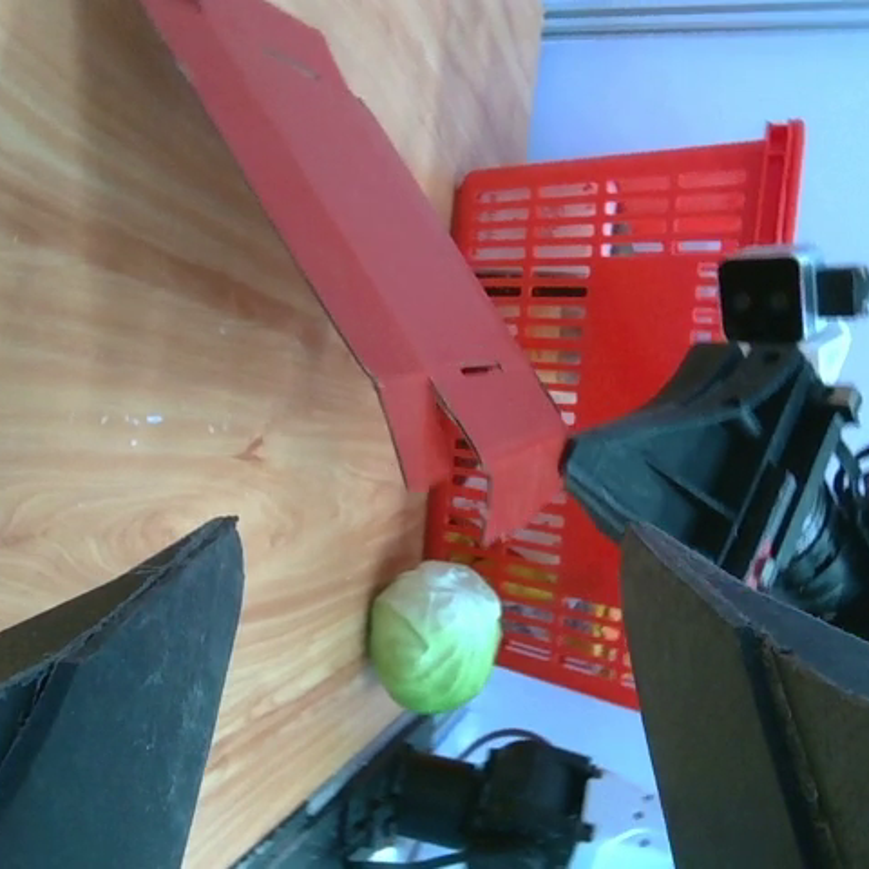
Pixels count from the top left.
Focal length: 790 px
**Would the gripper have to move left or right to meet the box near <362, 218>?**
Left.

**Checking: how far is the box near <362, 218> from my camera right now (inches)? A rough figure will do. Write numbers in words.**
Nine inches.

